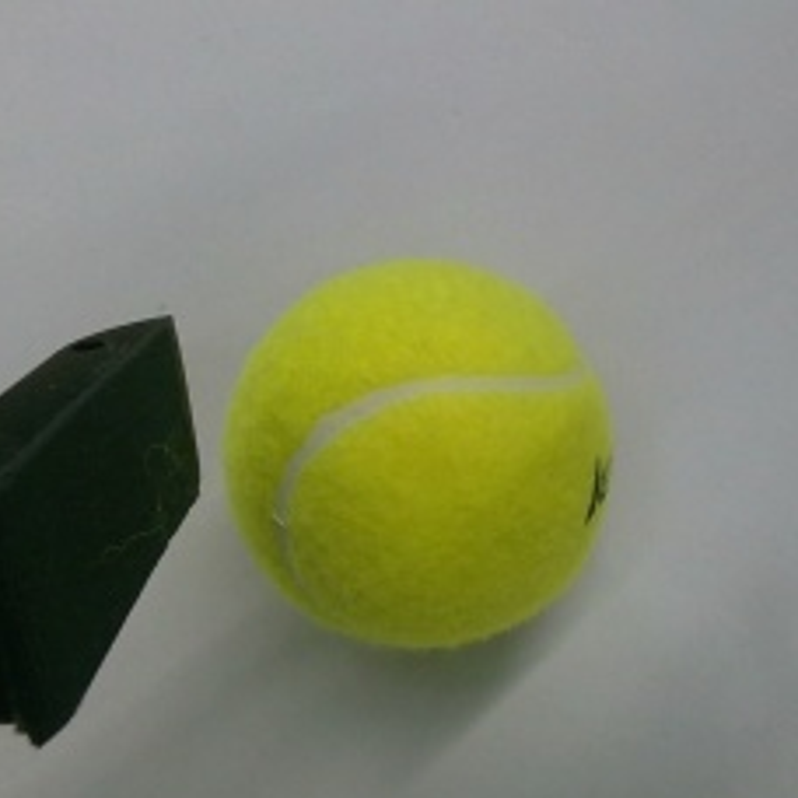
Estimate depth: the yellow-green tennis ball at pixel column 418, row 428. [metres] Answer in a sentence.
Along the camera's viewing axis, the yellow-green tennis ball at pixel column 418, row 428 is 0.104 metres out.
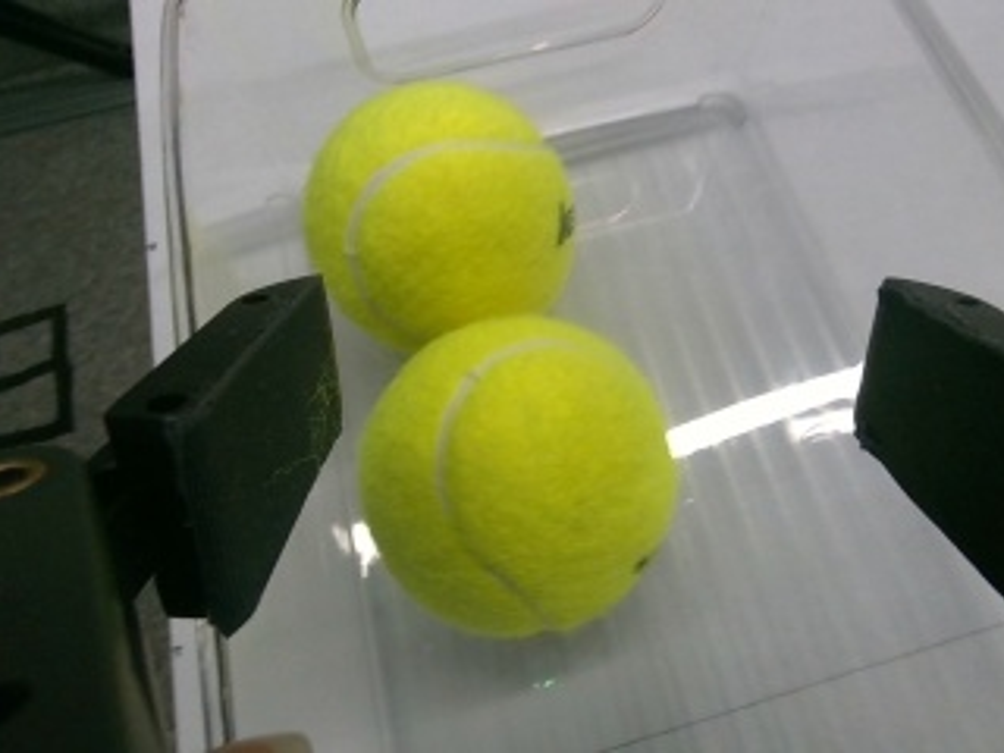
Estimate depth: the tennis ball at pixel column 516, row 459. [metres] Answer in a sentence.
Along the camera's viewing axis, the tennis ball at pixel column 516, row 459 is 0.124 metres out.
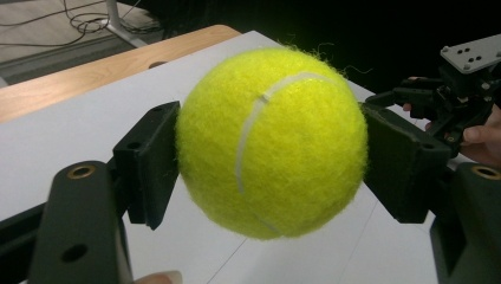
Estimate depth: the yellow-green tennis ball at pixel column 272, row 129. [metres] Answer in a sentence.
Along the camera's viewing axis, the yellow-green tennis ball at pixel column 272, row 129 is 0.075 metres out.
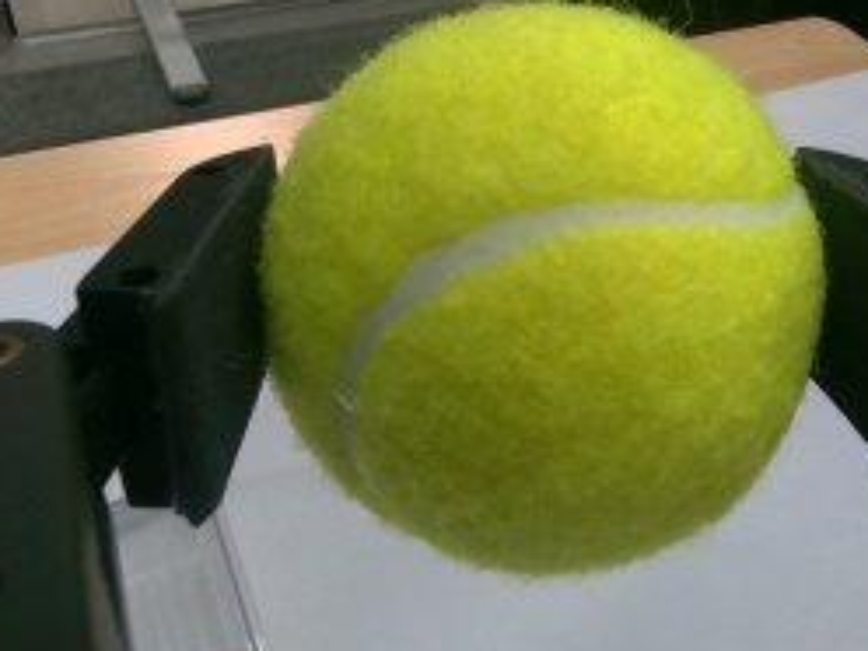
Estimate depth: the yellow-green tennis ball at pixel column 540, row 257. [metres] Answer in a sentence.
Along the camera's viewing axis, the yellow-green tennis ball at pixel column 540, row 257 is 0.076 metres out.
